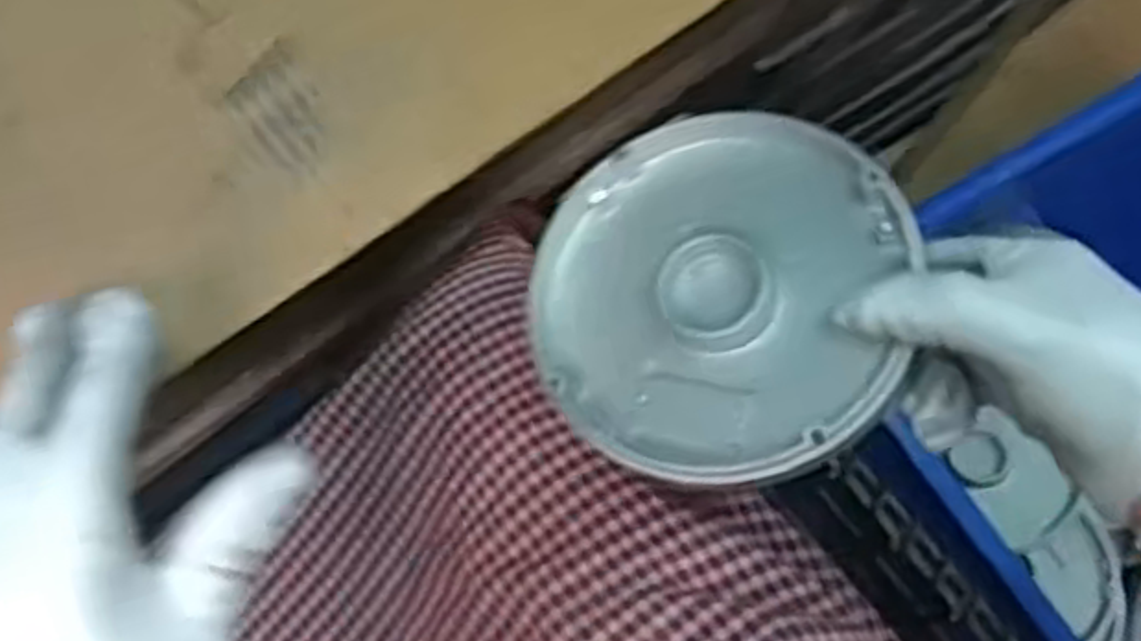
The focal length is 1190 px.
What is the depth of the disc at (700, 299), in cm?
44.1
